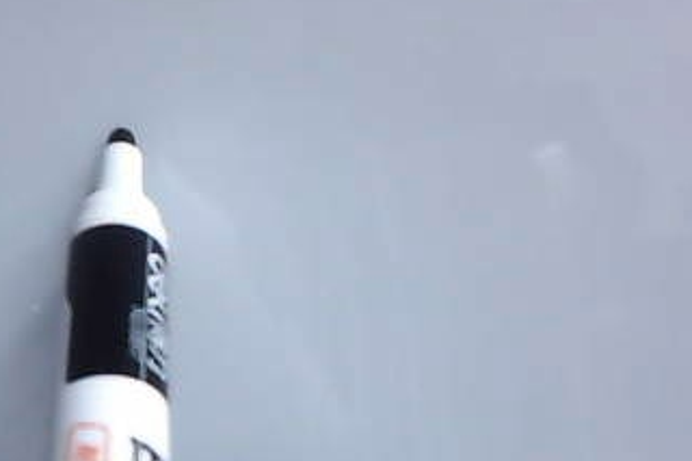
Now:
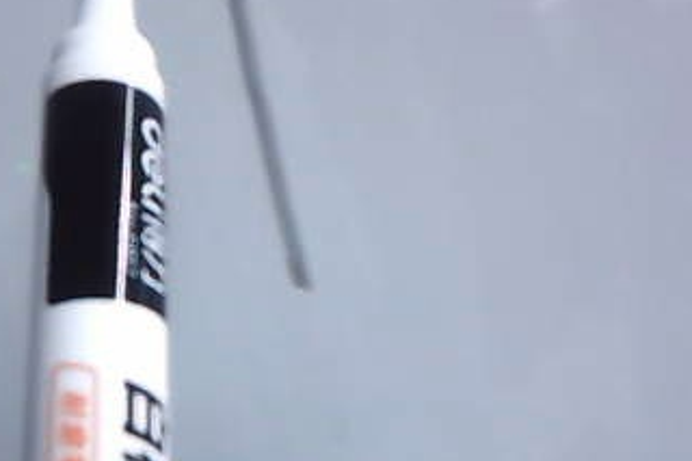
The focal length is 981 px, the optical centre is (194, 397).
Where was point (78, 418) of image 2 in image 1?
moved
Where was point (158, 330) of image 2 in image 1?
moved
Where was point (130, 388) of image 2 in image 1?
moved
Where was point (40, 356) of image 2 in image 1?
moved
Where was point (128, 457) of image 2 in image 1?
moved
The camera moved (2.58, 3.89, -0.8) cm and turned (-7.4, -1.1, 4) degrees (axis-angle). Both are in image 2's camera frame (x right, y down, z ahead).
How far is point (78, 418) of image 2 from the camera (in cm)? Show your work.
Match in image 1: it moved, so can't triangulate
Depth ≈ 8.9 cm
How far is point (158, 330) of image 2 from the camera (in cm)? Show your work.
Match in image 1: it moved, so can't triangulate
Depth ≈ 9.6 cm
